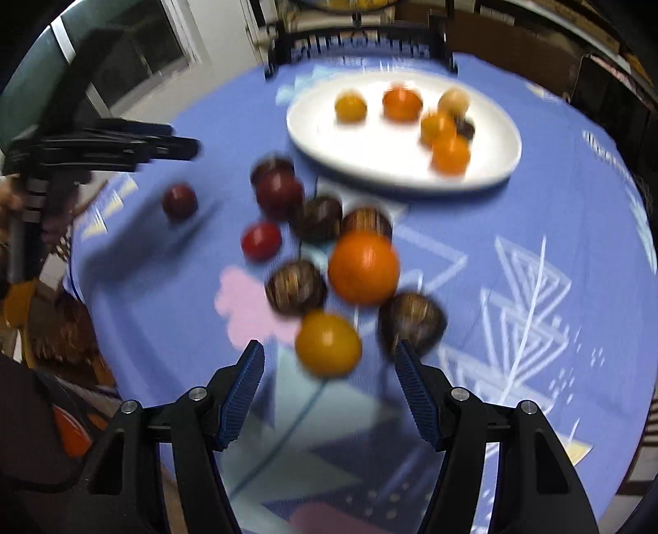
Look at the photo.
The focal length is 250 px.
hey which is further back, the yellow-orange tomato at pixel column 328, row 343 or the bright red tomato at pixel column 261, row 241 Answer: the bright red tomato
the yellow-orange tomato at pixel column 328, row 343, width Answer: ~3.8 cm
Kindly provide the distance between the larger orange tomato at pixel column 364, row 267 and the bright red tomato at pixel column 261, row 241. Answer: ~8.2 cm
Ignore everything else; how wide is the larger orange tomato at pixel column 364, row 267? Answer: ~4.3 cm
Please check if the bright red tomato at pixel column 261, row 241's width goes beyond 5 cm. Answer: nope
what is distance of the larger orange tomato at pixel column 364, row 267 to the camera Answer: ~13.6 cm
